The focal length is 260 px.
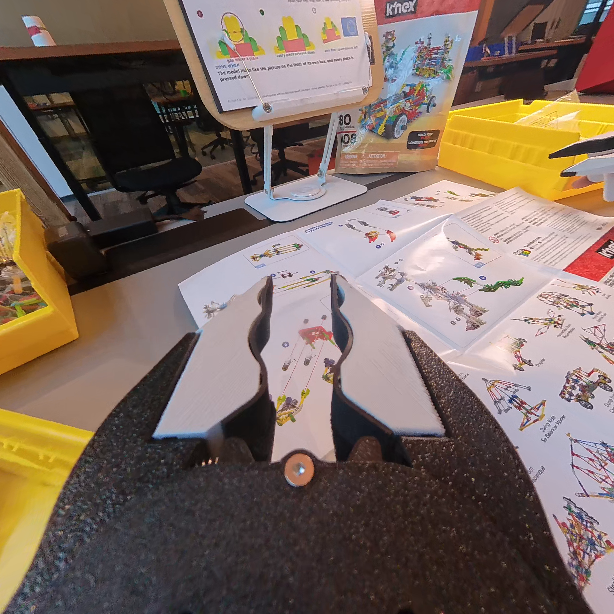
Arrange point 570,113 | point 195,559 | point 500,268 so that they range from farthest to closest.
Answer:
point 570,113, point 500,268, point 195,559

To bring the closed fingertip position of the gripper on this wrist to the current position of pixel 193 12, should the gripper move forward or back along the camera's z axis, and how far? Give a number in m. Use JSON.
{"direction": "forward", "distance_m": 0.162}

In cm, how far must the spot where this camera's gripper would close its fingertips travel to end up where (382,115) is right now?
56.8

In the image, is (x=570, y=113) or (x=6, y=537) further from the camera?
(x=570, y=113)

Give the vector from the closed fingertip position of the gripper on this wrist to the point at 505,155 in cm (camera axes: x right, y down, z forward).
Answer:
(35.4, -25.5, 30.7)

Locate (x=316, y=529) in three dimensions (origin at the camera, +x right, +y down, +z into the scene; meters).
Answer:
(0.002, 0.038, 0.044)

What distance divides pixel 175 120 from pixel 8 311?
2.134 m

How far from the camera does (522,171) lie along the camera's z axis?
0.441m

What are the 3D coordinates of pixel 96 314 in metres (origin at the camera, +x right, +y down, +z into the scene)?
(-0.258, 0.010, 0.315)

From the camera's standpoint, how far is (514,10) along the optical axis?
2428mm

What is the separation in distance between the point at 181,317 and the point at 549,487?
338mm

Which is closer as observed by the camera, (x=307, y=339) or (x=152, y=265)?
(x=307, y=339)

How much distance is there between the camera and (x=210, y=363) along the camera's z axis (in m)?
0.082

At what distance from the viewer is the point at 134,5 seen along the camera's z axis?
2456 mm

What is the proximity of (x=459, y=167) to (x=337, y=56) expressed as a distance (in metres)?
0.333

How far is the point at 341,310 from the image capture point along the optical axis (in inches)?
4.23

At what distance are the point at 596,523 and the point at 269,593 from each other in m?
0.204

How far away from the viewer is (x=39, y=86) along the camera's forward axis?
1.063 m

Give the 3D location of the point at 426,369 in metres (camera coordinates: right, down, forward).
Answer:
(0.037, 0.020, 0.080)

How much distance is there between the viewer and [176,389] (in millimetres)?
73

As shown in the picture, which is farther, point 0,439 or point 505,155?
point 505,155

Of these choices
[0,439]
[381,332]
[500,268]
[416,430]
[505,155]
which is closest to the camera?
[416,430]

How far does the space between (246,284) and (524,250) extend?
362 mm

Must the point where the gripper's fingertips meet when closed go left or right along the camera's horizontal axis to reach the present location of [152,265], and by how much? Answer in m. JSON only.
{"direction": "left", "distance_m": 0.235}

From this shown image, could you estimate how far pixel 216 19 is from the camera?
32.7 centimetres

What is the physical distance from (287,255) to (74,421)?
27.9cm

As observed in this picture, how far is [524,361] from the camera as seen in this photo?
218 mm
